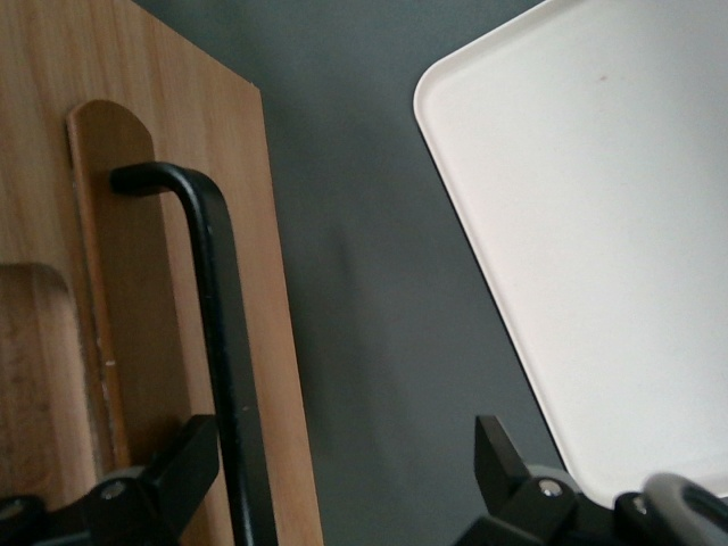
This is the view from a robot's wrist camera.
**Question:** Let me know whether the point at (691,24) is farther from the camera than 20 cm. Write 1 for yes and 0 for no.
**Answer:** 1

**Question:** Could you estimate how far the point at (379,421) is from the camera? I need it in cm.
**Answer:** The depth is 40 cm.

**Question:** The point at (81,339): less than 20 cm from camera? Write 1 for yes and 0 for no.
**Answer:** 1

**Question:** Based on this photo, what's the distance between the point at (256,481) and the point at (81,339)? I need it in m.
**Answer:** Straight line: 0.06 m.

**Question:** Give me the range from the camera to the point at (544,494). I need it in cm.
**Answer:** It's 9 cm away.

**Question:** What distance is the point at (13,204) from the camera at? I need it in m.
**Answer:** It's roughly 0.11 m from the lens.

